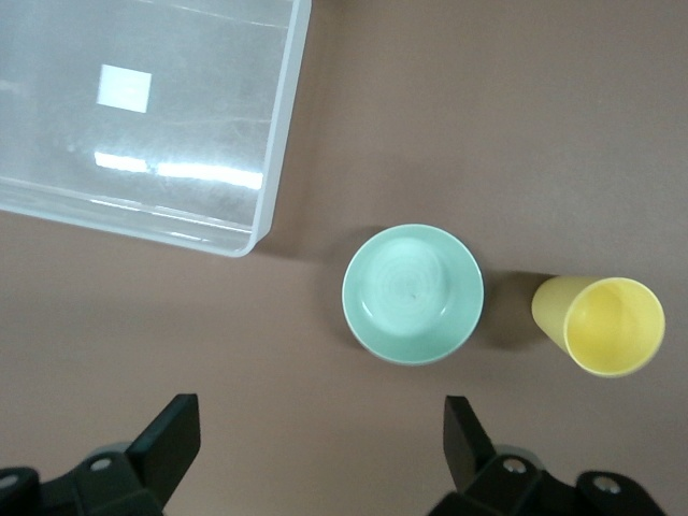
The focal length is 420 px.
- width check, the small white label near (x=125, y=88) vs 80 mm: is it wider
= no
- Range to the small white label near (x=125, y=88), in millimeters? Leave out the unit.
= 376
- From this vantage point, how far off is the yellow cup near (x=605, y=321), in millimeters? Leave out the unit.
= 370
